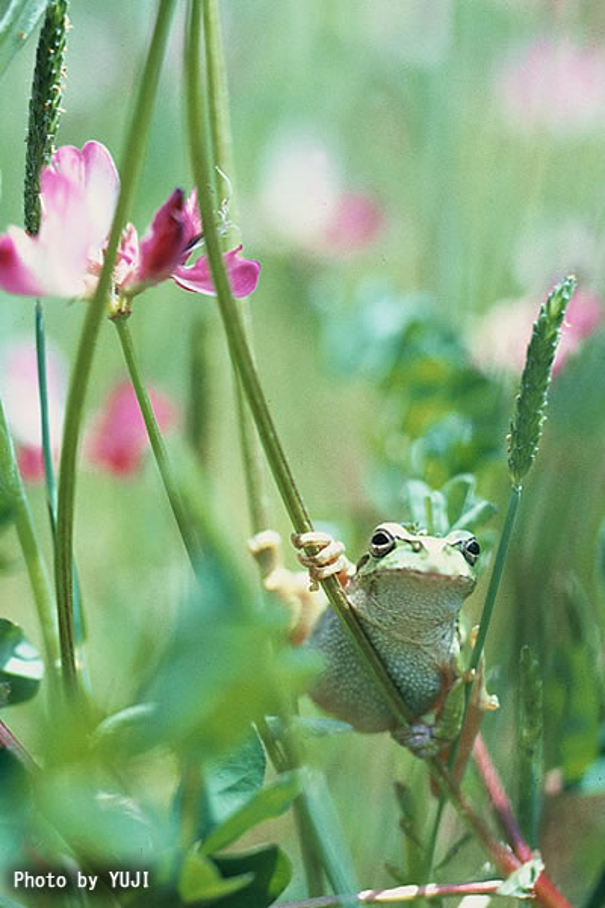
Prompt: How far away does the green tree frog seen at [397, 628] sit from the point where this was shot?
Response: 23.0 centimetres, roughly.

